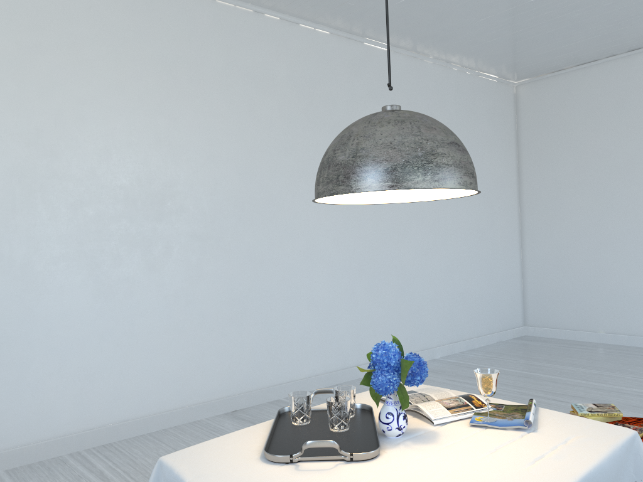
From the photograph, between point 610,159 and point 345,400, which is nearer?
point 345,400

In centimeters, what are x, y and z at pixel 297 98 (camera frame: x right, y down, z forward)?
(-24, -150, 548)

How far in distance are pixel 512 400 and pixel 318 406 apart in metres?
3.00

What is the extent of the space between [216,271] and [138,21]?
2125mm

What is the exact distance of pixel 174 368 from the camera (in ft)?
15.1

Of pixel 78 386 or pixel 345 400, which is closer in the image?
pixel 345 400

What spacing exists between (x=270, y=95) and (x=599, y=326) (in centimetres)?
524

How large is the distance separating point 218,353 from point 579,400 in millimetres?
3151

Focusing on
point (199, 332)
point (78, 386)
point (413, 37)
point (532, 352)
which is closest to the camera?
point (78, 386)

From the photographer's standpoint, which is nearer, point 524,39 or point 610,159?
point 524,39

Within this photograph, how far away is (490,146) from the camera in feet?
25.1

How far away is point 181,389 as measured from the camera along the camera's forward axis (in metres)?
4.63

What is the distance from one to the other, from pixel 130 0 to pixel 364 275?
3.41 metres

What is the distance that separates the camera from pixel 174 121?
4636 mm

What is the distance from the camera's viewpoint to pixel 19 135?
12.7 ft

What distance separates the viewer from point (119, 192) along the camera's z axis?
4.32m

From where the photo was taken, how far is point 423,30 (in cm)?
593

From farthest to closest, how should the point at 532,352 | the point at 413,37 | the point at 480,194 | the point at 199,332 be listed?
the point at 480,194
the point at 532,352
the point at 413,37
the point at 199,332

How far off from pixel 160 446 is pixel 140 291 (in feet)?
3.90

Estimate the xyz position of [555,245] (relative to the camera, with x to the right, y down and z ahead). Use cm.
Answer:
(325, -7, 773)

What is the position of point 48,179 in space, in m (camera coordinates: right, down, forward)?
(-1.96, -0.51, 3.99)

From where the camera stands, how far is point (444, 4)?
530 cm

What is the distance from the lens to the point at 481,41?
6318 mm
